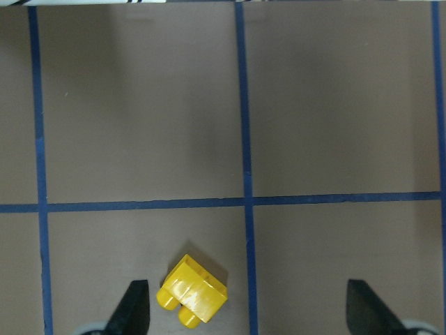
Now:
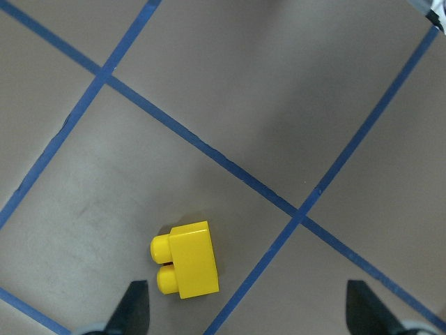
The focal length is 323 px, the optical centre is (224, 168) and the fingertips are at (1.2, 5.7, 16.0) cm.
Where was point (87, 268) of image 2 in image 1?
out of view
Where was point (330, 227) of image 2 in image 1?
[275, 192]
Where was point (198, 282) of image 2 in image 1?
[209, 303]
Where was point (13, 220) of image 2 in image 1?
out of view
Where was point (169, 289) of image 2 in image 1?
[193, 322]
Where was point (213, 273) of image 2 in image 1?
[213, 289]
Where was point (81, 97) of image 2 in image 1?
[39, 233]
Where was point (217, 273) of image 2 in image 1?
[221, 285]
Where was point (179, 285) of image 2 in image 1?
[197, 314]
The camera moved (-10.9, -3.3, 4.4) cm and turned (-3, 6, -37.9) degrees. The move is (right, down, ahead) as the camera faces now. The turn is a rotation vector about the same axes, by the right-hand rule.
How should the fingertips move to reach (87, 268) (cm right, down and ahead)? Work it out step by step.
Same point in image 1: out of view, so can't triangulate
Estimated depth ≈ 32.6 cm
Right of the camera = (x - centre x) × depth / focal length = (87 - 224) × 32.6 / 323 = -13.8 cm
Down from the camera = (y - centre y) × depth / focal length = (268 - 168) × 32.6 / 323 = 10.1 cm
From the fingertips = (right, down, depth) - fingertips = (-13.8, 10.1, 32.6) - (1.2, 5.7, 16.0) = (-15.0, 4.4, 16.6) cm
Between the fingers? no
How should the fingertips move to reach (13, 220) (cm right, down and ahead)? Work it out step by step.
Same point in image 1: out of view, so can't triangulate
Estimated depth ≈ 31.5 cm
Right of the camera = (x - centre x) × depth / focal length = (13 - 224) × 31.5 / 323 = -20.6 cm
Down from the camera = (y - centre y) × depth / focal length = (220 - 168) × 31.5 / 323 = 5.1 cm
From the fingertips = (right, down, depth) - fingertips = (-20.6, 5.1, 31.5) - (1.2, 5.7, 16.0) = (-21.8, -0.6, 15.5) cm
Between the fingers? no
